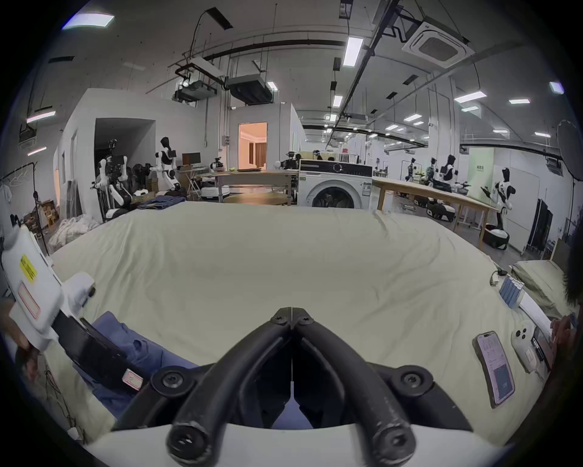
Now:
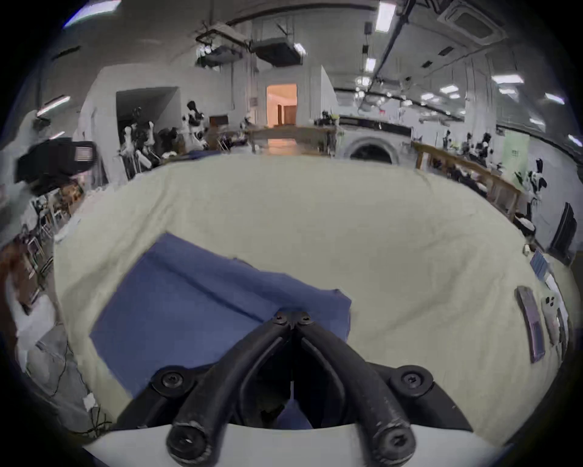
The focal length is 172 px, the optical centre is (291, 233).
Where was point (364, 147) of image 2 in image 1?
[326, 190]
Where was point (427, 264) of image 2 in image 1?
[361, 341]
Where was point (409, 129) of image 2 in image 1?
[370, 168]
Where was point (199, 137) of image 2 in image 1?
[171, 175]
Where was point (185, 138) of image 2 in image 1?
[158, 175]
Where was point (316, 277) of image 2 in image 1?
hidden
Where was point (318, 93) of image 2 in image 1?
[287, 131]
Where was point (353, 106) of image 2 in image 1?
[322, 142]
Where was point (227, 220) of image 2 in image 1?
[177, 298]
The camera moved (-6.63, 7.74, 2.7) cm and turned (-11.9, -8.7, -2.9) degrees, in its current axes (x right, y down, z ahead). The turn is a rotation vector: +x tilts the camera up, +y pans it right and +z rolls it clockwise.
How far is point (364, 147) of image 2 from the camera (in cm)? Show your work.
Match in image 1: (326, 190)
Lens distortion: too large to triangulate
Depth by eye ≈ 115.2 cm
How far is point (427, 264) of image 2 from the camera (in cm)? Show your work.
Match in image 1: (361, 341)
Lens distortion: too large to triangulate
Depth by eye ≈ 20.0 cm
